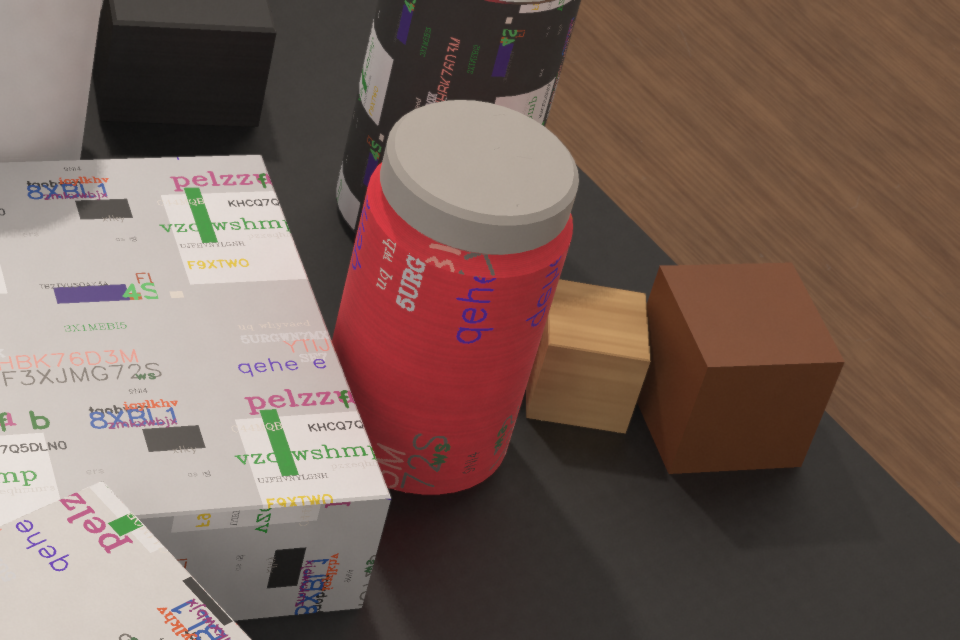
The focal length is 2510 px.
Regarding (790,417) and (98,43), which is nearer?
(790,417)

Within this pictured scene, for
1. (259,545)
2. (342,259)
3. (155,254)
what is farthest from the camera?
(342,259)

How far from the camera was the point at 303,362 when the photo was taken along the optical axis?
0.76 metres

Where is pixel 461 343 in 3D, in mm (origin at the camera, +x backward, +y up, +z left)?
(-749, -7, 6)

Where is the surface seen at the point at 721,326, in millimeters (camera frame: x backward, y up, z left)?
(-816, -2, -78)

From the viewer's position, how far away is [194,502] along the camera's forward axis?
2.321ft

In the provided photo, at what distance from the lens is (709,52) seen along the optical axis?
7.608 ft

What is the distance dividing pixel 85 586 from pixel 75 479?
6.2cm

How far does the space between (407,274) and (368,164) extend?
0.13m

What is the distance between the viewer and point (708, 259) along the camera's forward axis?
6.849 ft

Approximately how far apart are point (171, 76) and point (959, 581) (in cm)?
32.7

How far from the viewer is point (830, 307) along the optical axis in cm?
207.4

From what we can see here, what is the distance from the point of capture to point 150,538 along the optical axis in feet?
2.19

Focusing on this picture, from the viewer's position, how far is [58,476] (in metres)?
0.70

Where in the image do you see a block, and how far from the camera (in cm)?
(735, 367), 80.3 cm

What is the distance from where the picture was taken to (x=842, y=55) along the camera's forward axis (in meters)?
2.36

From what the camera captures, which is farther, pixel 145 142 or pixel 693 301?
pixel 145 142

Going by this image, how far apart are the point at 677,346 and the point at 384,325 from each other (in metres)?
0.12
